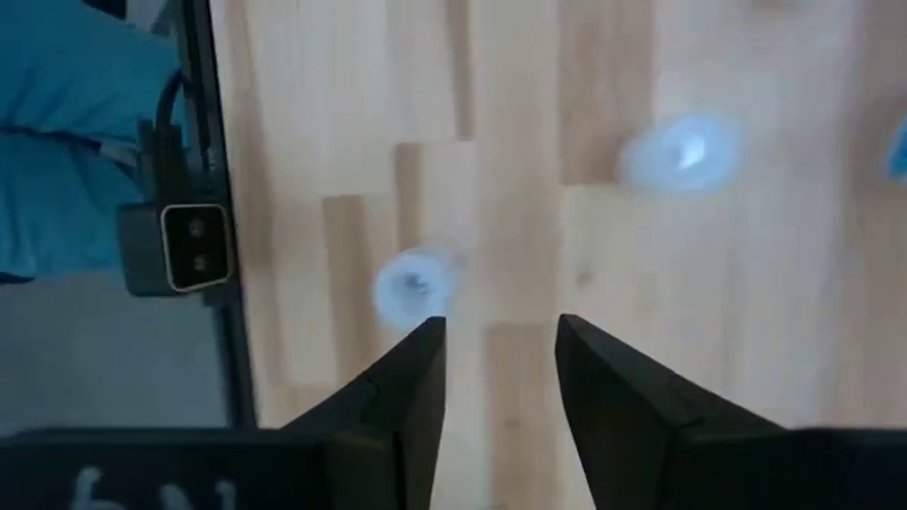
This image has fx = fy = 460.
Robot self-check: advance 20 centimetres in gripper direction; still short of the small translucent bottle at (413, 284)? No
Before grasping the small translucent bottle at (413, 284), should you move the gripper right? No
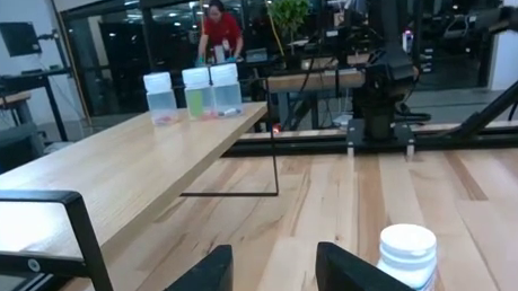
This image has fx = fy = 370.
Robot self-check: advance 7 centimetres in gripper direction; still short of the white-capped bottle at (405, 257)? Yes
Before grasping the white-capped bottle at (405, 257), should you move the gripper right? Yes
